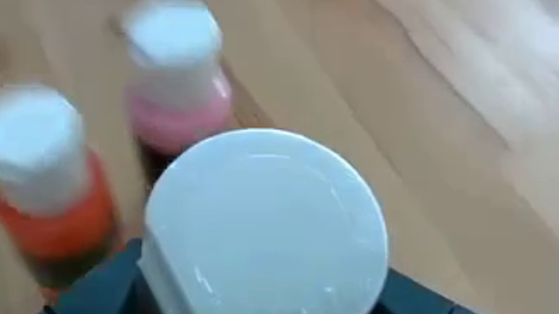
### camera to the white-capped bottle at x=259, y=265 longer than camera to the spot at x=479, y=273?
A) Yes
B) No
B)

### What's the spatial distance between the spot at x=479, y=273 and the white-capped bottle at x=259, y=265?
A) 25 millimeters
B) 192 millimeters
C) 50 millimeters
D) 98 millimeters
B)

### What is the direct line distance between the spot at x=137, y=188 and the spot at x=357, y=166?
A) 99 millimeters
B) 198 millimeters
A)

### what is distance between the spot at x=74, y=174 and the spot at x=375, y=118
A) 863 millimeters
B) 294 millimeters
C) 503 millimeters
D) 171 millimeters
D)

### Which one is closer up, the spot at x=137, y=188 or the spot at x=74, y=174?
A) the spot at x=137, y=188
B) the spot at x=74, y=174
B)

